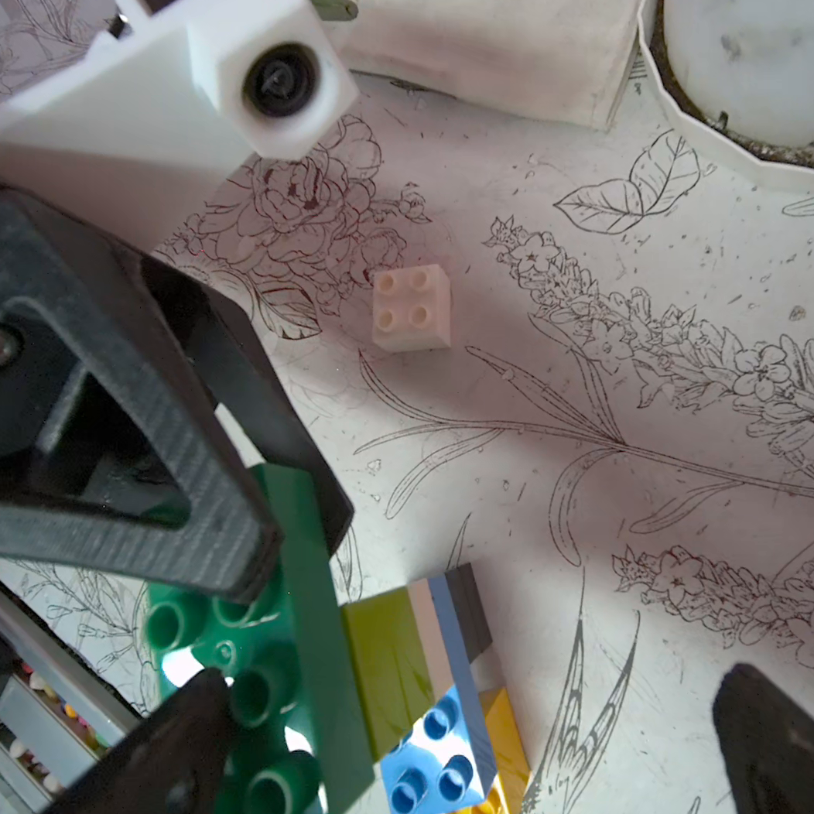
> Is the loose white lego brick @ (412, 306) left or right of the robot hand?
In the photo, the loose white lego brick @ (412, 306) is found to the left of the gripper.
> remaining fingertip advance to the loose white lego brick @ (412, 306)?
For the fingertips to be even with the loose white lego brick @ (412, 306), the arm must advance 6.5in.
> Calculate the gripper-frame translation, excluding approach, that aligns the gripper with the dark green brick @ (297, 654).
Aligning the claw with the dark green brick @ (297, 654) in the gripper's own frame takes 1.3in to the left and 0.2in up.
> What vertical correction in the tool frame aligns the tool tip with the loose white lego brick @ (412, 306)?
The gripper's vertical error to the loose white lego brick @ (412, 306), expressed in its own frame, is 0.7in up.
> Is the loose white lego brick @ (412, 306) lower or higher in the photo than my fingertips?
The loose white lego brick @ (412, 306) is higher in the photo.
